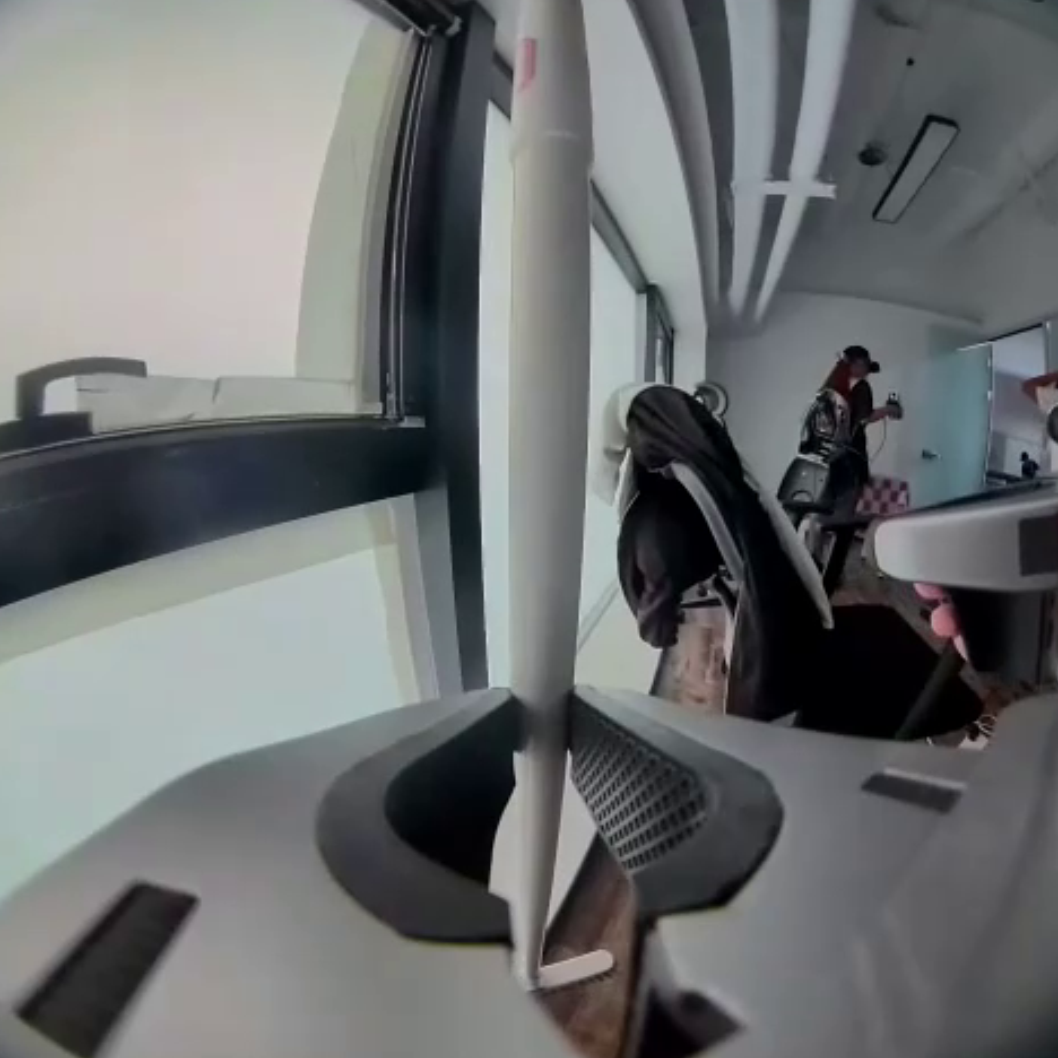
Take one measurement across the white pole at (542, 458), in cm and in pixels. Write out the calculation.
True size ≈ 1.9 cm
Endpoints: (508, 459), (583, 457)
Apparent size = √((583 − 508)² + (459 − 457)²) = 75 px
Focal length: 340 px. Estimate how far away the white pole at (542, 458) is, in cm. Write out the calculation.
Distance from the camera = focal length × true size / apparent size = 340 × 1.9 / 75 = 8.6 cm
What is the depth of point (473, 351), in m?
0.46
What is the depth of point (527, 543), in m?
0.09
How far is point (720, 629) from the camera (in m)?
1.49
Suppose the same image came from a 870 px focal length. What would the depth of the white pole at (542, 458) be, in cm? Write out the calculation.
Distance from the camera = focal length × true size / apparent size = 870 × 1.9 / 75 = 22.0 cm
